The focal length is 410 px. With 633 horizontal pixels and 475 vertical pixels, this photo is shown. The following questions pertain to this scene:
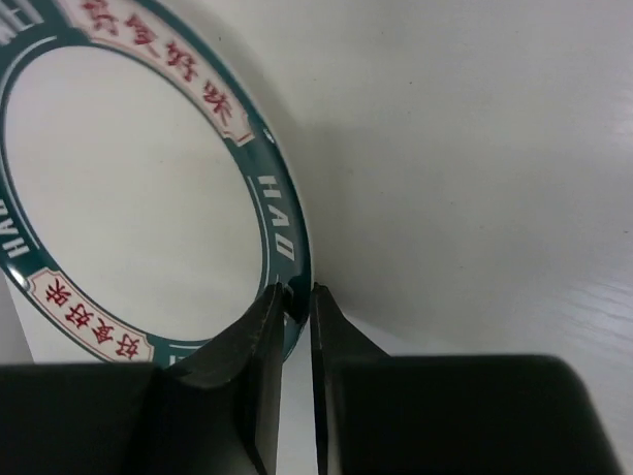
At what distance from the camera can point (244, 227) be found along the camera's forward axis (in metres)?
0.147

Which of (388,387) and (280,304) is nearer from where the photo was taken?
(388,387)

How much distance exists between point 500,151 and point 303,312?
8.5 cm

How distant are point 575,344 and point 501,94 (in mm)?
70

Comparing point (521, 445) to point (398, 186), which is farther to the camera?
point (398, 186)

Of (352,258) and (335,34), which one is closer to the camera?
(335,34)

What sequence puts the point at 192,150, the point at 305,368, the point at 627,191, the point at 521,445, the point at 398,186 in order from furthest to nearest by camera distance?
the point at 305,368
the point at 192,150
the point at 398,186
the point at 627,191
the point at 521,445

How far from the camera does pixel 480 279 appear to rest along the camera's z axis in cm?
11.6

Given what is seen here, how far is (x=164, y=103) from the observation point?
5.54 inches

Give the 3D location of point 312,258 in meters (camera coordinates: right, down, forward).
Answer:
(-0.001, 0.007, 0.139)

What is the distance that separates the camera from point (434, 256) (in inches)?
4.73

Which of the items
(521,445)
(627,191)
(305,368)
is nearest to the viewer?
(521,445)

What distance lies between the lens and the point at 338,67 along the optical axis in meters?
0.113

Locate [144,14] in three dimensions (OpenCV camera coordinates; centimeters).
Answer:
(-5.5, -7.1, 12.9)

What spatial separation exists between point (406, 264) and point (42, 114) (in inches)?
6.23

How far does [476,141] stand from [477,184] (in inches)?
0.43

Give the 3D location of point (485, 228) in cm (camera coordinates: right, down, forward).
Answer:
(4.6, -0.2, 11.0)

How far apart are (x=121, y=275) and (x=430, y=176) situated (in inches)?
5.98

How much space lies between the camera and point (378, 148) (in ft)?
0.380

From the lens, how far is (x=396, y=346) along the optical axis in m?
0.139

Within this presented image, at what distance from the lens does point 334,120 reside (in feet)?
0.390

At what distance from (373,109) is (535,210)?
50 mm

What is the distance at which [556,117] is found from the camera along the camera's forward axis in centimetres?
9.3
